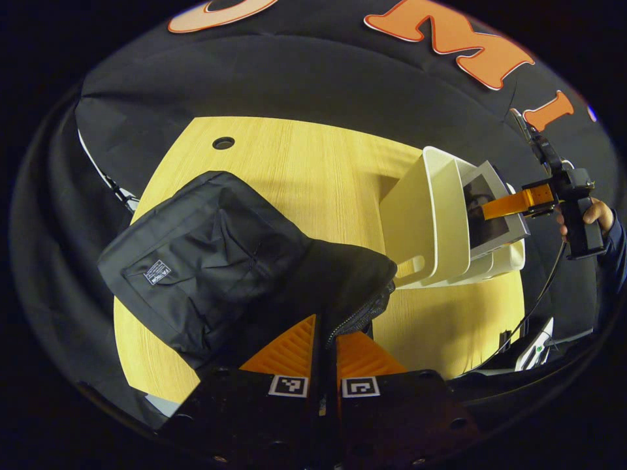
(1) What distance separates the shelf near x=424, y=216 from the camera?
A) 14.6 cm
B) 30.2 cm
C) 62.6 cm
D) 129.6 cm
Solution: B
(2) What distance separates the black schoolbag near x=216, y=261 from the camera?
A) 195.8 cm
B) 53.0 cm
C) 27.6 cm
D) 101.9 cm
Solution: C
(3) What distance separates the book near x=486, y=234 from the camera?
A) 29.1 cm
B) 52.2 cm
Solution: A
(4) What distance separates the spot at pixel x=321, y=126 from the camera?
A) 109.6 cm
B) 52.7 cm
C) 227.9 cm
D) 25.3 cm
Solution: B
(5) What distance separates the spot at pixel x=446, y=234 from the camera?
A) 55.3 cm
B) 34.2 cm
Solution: B
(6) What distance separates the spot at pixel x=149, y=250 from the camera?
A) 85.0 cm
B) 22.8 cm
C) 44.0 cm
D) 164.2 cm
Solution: B
